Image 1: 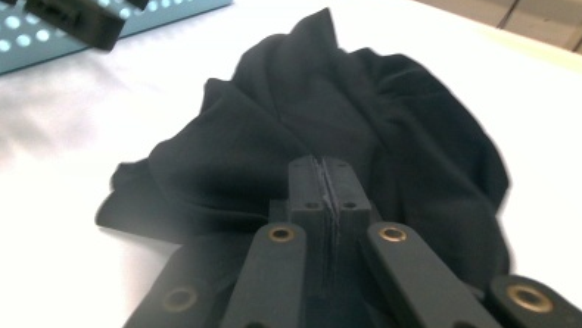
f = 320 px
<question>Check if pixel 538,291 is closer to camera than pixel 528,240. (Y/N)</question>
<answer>Y</answer>
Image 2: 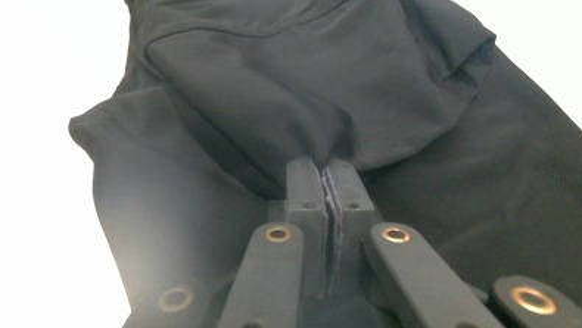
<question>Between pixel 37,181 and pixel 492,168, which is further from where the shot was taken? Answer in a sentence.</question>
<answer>Of pixel 492,168 and pixel 37,181, the one with the larger depth is pixel 37,181.</answer>
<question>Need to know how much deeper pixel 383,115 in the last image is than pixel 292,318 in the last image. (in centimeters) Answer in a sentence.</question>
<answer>The camera's distance to pixel 383,115 in the last image is greater than its distance to pixel 292,318 in the last image by 10.5 centimeters.</answer>
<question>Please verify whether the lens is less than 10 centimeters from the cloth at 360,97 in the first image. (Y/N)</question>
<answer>N</answer>
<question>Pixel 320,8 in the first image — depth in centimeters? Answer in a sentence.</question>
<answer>Pixel 320,8 in the first image appears at a camera distance of 38.5 centimeters.</answer>
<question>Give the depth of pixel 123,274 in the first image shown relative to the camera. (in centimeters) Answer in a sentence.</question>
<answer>Along the camera's viewing axis, pixel 123,274 in the first image shown is 16.0 centimeters out.</answer>
